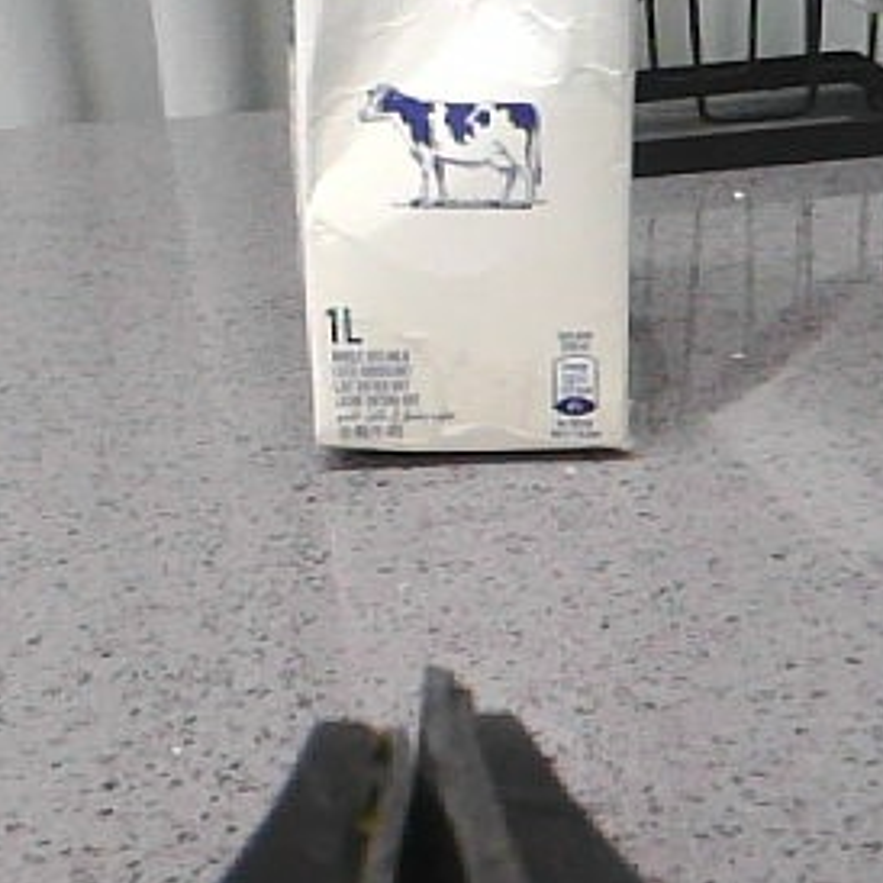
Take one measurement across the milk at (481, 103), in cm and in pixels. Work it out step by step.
Physical span ≈ 7.1 cm
Endpoints: (291, 103), (630, 103)
Apparent span = 630 - 291 = 339 px
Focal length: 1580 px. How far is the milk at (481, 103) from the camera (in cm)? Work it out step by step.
Distance = focal length * physical span / apparent span = 1580 * 7.1 / 339 = 33.1 cm
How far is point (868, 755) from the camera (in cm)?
25.5
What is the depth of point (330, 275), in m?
0.35
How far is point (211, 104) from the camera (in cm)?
75.3
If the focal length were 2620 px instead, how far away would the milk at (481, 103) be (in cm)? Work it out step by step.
Distance = focal length * physical span / apparent span = 2620 * 7.1 / 339 = 54.9 cm
